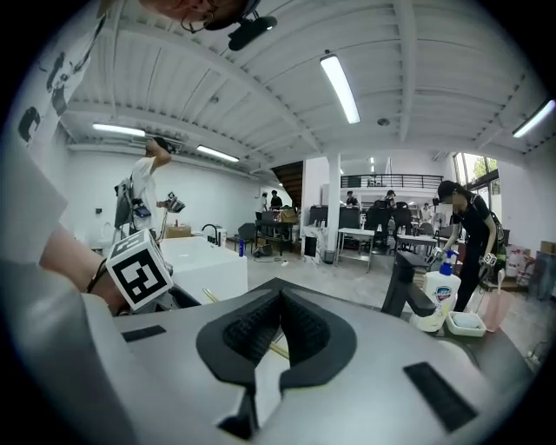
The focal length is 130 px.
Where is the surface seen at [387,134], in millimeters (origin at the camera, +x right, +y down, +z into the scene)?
(2439, -2035, 2167)

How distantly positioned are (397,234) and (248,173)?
211.33 inches

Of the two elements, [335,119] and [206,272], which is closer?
[206,272]

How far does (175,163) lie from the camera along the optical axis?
3548 millimetres

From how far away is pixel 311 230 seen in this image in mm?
2935

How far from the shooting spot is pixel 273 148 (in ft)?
11.839

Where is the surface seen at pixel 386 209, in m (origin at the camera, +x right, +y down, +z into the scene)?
(2.370, -0.302, 2.477)

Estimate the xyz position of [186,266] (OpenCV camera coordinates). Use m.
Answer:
(-0.851, 0.391, 1.020)

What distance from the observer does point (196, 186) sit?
4233mm

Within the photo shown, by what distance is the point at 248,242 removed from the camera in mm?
4433

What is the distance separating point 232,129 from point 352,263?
4.379 m

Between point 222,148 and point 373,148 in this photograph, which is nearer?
point 373,148

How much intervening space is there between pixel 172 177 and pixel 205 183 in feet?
3.935

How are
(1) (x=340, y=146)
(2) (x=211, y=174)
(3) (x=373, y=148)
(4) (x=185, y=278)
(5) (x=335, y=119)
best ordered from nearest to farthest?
(4) (x=185, y=278) < (5) (x=335, y=119) < (3) (x=373, y=148) < (1) (x=340, y=146) < (2) (x=211, y=174)

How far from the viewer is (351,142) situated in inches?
107.79

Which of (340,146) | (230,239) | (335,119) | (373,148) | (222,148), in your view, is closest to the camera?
(335,119)

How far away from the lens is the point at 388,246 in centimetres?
296.2

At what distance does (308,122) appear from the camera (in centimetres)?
235.7

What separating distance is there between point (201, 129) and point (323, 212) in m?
3.752

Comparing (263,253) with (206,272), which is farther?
(263,253)

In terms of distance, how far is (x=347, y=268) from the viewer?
2685mm

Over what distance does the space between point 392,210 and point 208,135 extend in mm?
4640

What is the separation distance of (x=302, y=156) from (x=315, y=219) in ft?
6.183
